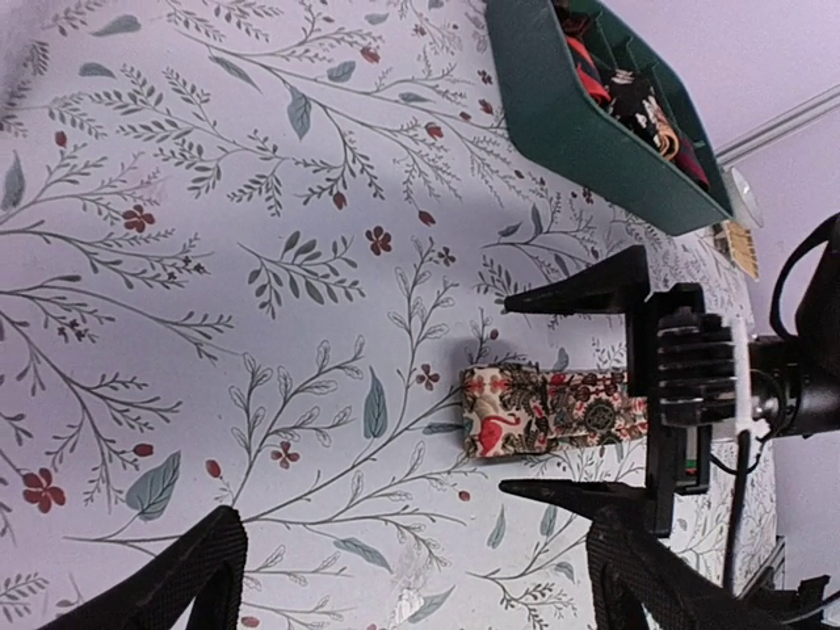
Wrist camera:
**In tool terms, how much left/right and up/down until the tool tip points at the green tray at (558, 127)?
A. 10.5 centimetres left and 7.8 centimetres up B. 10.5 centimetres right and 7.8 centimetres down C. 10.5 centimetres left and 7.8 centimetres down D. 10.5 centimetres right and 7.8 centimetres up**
D

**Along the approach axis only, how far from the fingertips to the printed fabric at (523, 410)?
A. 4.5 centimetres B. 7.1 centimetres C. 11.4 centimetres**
C

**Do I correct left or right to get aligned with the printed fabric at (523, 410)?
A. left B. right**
B

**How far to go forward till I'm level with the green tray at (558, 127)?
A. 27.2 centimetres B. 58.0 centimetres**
A

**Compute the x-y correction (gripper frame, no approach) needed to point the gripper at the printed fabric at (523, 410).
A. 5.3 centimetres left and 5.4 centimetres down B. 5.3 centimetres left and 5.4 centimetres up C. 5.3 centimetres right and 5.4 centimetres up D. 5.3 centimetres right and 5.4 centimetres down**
D

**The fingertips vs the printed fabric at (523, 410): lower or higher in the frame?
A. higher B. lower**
B

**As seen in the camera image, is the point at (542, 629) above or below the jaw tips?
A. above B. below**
B

